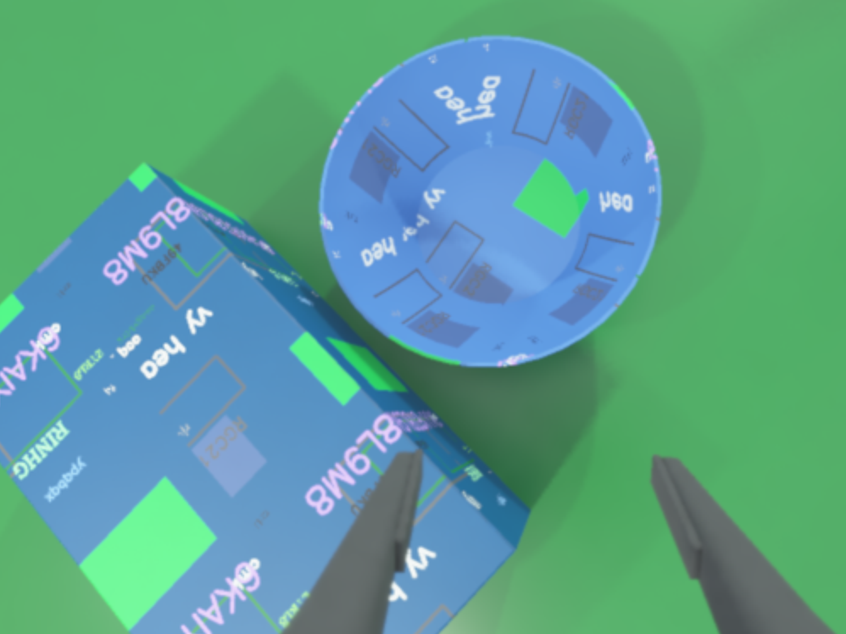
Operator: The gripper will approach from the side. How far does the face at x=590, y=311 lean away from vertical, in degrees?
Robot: 29
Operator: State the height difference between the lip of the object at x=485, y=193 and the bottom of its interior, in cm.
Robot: 5.0
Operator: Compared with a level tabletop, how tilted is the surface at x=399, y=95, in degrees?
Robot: 62
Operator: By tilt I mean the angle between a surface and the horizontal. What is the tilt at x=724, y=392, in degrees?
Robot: 0
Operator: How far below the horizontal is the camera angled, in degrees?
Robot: 76
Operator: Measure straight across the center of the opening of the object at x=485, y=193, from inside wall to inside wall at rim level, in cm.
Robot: 14.7
